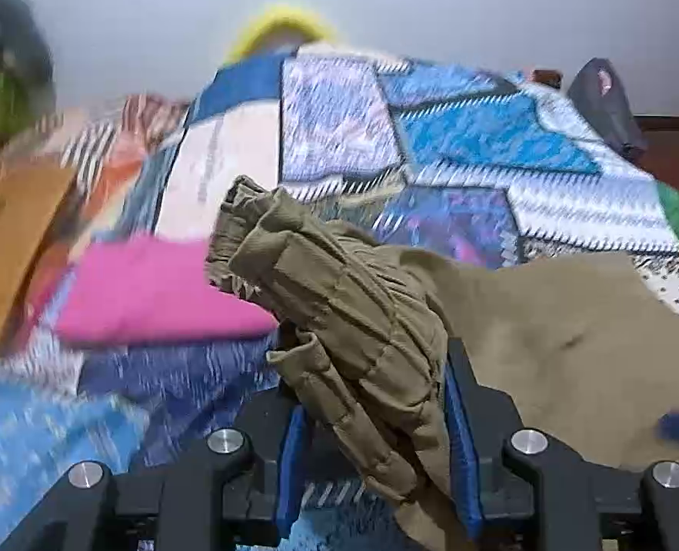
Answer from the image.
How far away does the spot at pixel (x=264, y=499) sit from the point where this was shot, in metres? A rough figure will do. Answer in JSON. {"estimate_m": 0.07}
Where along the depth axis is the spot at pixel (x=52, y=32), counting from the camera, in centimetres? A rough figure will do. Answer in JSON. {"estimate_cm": 131}
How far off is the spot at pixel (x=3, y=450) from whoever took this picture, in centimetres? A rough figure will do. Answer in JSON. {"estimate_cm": 27}
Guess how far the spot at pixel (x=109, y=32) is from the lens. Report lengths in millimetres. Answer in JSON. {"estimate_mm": 1362}
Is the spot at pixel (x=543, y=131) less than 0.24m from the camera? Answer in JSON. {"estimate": false}
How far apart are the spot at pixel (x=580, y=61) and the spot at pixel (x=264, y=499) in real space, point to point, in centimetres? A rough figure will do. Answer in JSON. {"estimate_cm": 205}
